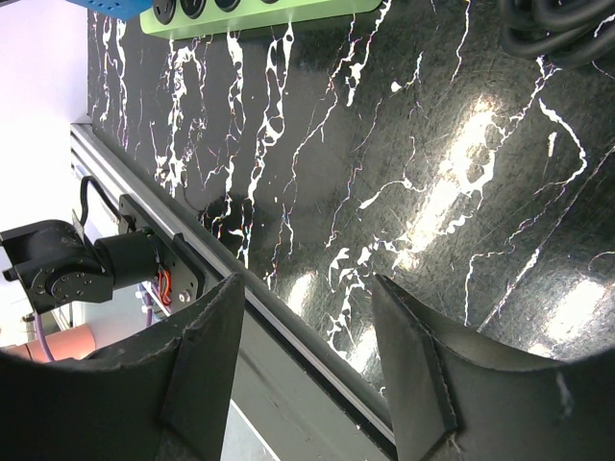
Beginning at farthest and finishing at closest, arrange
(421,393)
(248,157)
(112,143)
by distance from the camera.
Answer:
1. (112,143)
2. (248,157)
3. (421,393)

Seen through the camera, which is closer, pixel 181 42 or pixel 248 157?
pixel 248 157

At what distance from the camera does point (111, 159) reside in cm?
52.6

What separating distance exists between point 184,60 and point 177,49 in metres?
0.017

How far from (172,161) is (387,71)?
27.5 centimetres

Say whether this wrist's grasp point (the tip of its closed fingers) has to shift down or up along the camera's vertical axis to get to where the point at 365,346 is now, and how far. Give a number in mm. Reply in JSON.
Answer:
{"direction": "down", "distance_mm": 63}

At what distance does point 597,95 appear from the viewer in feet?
0.530

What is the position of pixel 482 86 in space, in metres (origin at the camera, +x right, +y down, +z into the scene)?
(0.088, -0.076, 0.192)

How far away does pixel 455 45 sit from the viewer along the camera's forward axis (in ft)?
0.644

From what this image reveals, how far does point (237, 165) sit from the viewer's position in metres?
0.339

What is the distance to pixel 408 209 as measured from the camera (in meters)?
0.233

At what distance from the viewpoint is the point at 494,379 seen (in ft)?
0.168

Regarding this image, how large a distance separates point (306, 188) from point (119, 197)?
33.6 centimetres

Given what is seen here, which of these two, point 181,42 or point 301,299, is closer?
point 301,299

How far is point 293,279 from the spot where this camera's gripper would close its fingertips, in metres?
0.170

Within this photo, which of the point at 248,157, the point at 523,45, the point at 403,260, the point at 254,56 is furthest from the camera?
the point at 248,157

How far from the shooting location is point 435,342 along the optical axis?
0.082 m

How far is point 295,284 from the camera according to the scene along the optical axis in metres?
0.317

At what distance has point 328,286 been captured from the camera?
0.292 metres

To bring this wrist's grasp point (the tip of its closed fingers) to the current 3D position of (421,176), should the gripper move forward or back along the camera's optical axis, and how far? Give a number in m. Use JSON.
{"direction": "forward", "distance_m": 0.074}

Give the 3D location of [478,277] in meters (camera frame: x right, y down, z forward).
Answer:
(0.094, 0.024, 0.212)

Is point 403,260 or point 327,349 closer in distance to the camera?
point 403,260

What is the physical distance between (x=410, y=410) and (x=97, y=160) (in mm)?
602

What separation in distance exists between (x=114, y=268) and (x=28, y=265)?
82mm

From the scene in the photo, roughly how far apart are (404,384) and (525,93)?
0.155 m

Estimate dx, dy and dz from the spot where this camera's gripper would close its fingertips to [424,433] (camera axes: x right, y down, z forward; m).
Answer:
(0.027, 0.025, -0.066)

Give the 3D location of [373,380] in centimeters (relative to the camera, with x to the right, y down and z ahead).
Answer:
(4.6, 10.9, 27.9)
